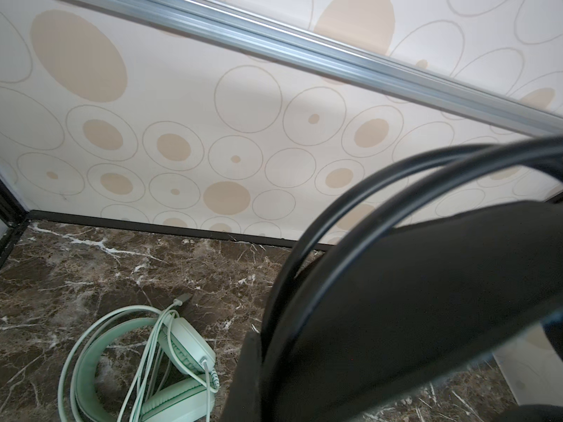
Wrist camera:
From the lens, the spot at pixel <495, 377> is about 61.1 centimeters away.
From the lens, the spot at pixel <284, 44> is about 28.0 centimeters away.
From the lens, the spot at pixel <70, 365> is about 35.8 centimeters away.
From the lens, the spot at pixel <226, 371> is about 42.6 centimeters away.
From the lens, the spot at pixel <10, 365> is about 33.4 centimeters away.
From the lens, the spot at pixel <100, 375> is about 36.4 centimeters away.
